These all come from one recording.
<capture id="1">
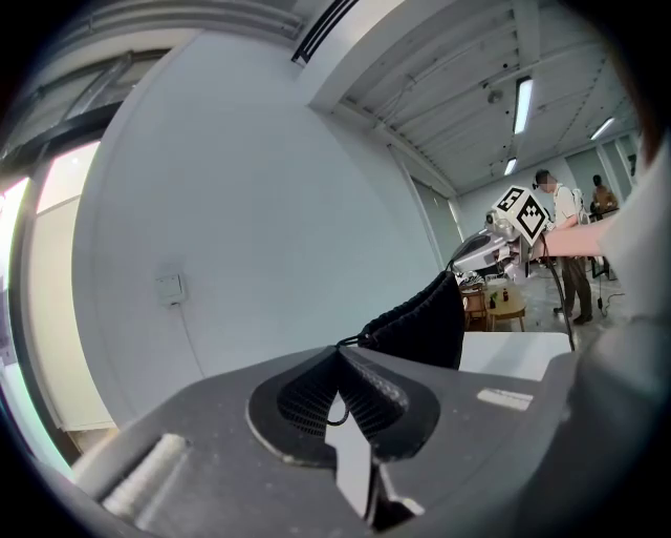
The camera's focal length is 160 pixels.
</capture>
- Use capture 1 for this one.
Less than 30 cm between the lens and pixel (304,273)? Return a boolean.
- false
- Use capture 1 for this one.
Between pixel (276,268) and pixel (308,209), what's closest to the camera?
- pixel (276,268)
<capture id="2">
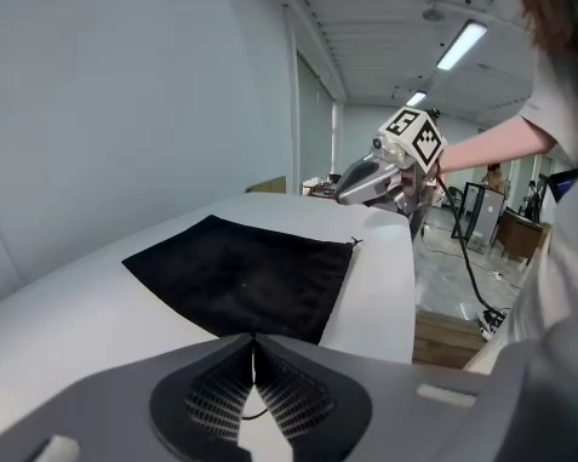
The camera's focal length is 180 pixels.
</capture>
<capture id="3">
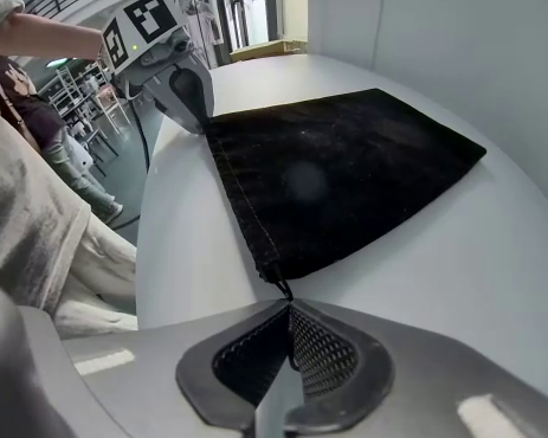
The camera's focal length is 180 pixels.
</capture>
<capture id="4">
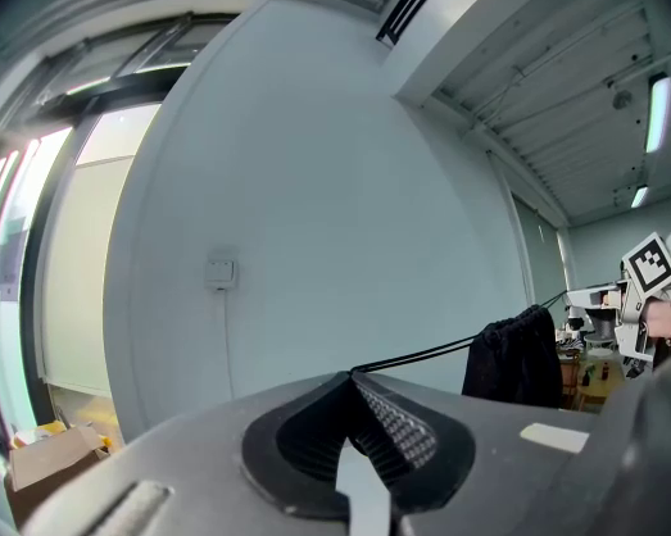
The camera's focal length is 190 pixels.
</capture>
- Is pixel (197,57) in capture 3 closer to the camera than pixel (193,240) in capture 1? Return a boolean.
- true
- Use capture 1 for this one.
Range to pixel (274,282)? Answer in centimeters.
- 53.5 cm
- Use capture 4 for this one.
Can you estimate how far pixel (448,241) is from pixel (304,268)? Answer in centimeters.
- 70.8 cm
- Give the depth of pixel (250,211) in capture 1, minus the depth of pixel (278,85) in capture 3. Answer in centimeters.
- 18.9 cm
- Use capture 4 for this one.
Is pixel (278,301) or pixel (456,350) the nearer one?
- pixel (278,301)
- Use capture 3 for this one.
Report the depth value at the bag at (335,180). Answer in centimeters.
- 16.1 cm
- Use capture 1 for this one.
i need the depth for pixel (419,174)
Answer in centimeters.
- 231.6 cm
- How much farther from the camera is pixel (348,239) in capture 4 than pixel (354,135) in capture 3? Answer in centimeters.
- 46.7 cm
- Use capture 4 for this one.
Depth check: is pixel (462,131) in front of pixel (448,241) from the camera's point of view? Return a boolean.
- false
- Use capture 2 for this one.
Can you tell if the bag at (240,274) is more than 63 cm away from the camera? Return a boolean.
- false
